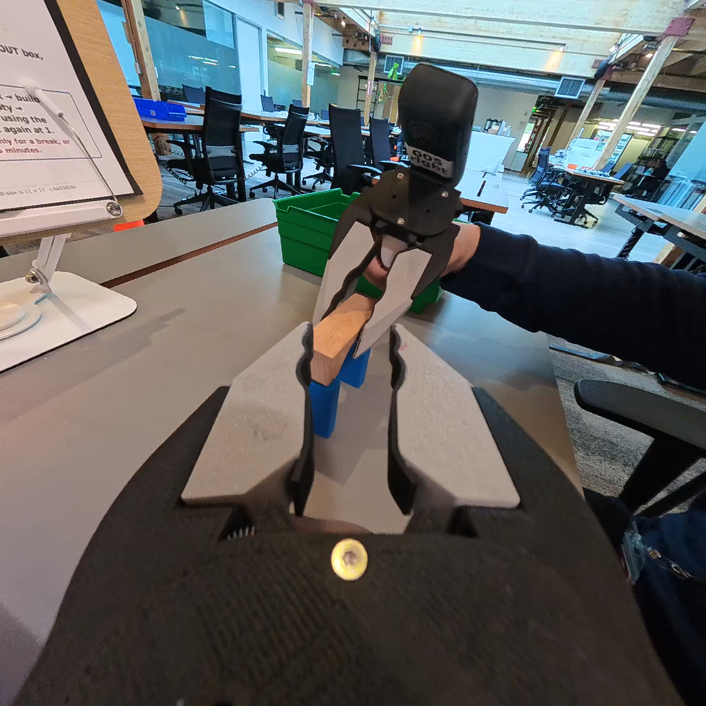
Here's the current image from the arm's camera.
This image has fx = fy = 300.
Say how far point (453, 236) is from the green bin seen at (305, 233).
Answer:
about 29.8 centimetres
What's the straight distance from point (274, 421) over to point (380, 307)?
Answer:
about 16.6 centimetres
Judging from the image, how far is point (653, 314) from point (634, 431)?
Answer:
about 156.7 centimetres
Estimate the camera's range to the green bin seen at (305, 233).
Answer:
about 47.1 centimetres
